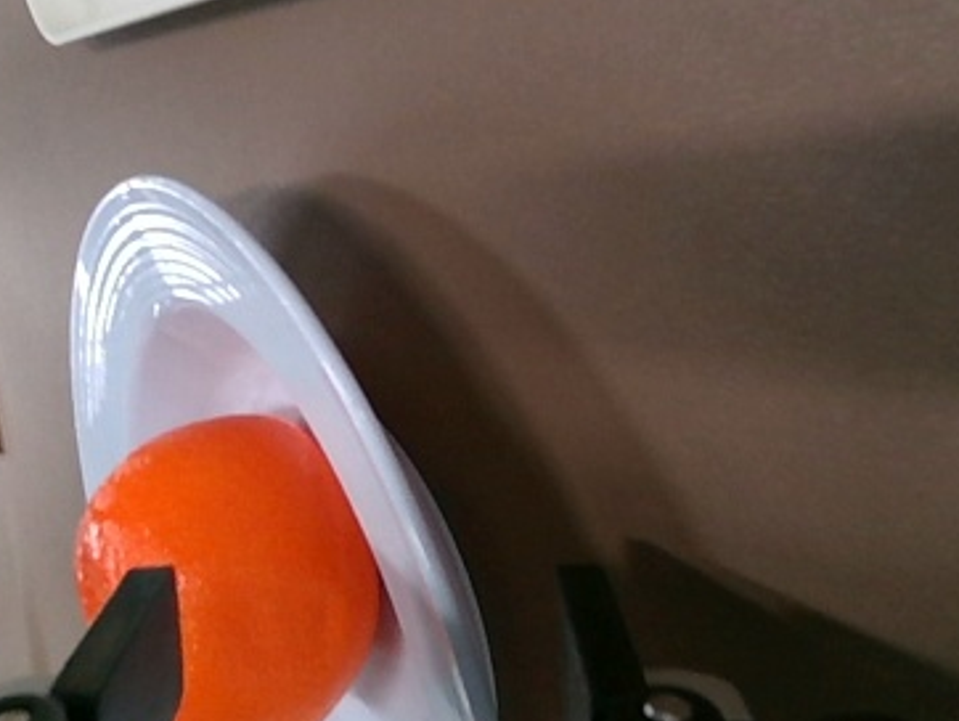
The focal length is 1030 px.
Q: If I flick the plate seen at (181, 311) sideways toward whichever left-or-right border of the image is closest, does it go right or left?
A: left
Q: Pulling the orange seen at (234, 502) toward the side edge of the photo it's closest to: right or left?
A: left
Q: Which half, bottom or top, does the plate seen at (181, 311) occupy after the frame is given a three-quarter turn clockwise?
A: bottom
